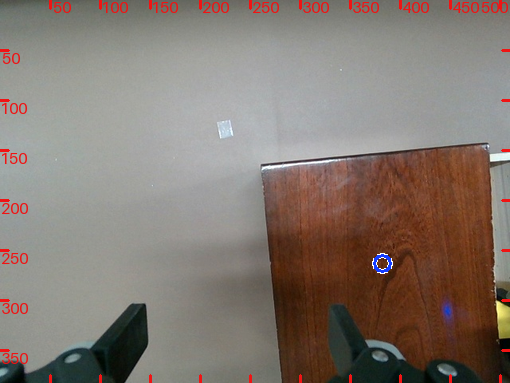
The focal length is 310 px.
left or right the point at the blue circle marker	right
